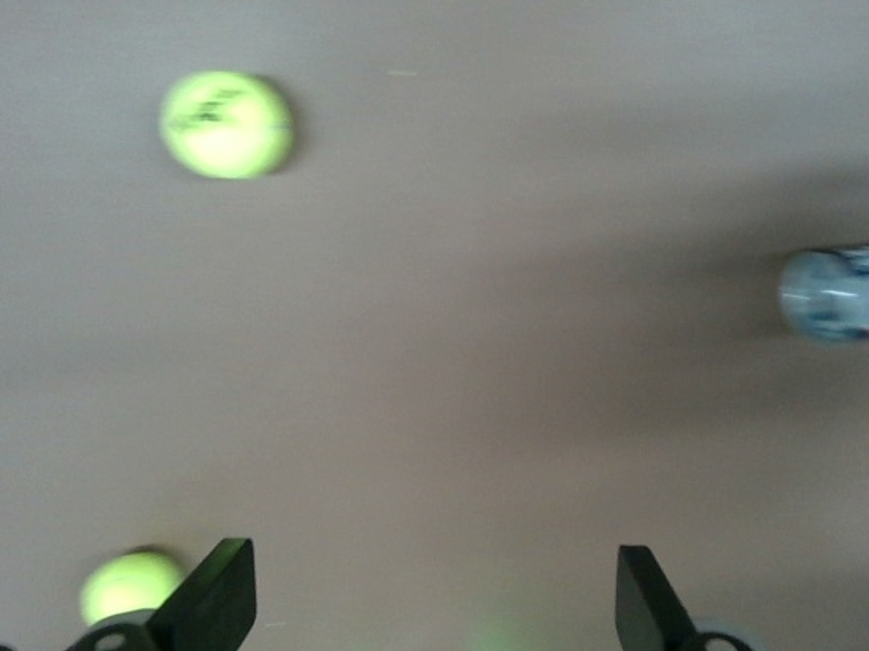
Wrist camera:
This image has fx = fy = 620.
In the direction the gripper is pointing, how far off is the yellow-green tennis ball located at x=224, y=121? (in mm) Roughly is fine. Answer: 236 mm
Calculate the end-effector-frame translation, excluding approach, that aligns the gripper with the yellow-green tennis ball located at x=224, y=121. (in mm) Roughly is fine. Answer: 147 mm to the left, then 183 mm up
